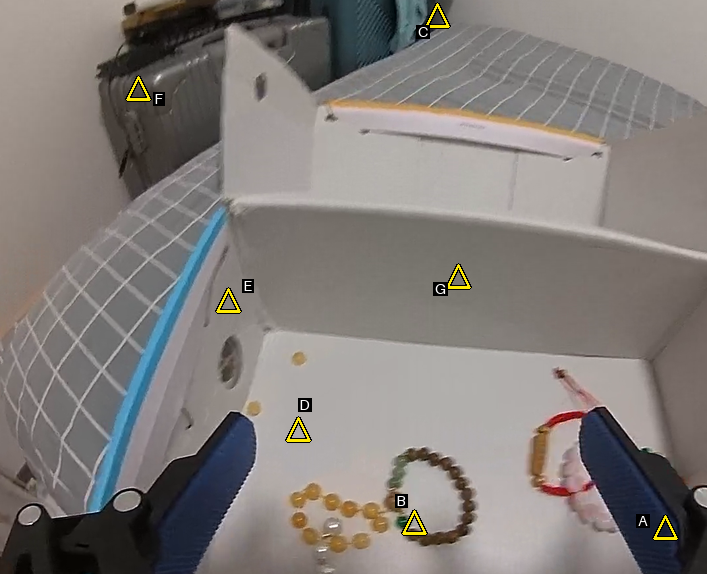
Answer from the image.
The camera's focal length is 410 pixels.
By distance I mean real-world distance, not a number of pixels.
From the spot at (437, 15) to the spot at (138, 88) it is thirty-eight inches.
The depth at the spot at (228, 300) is ten inches.
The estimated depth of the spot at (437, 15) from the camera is forty-two inches.
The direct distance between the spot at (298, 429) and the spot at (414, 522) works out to four inches.
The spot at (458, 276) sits ten inches from the camera.
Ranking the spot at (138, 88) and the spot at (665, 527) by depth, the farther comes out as the spot at (138, 88).
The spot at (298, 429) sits ten inches from the camera.
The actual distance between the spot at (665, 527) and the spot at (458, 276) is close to eight inches.
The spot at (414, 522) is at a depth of eight inches.
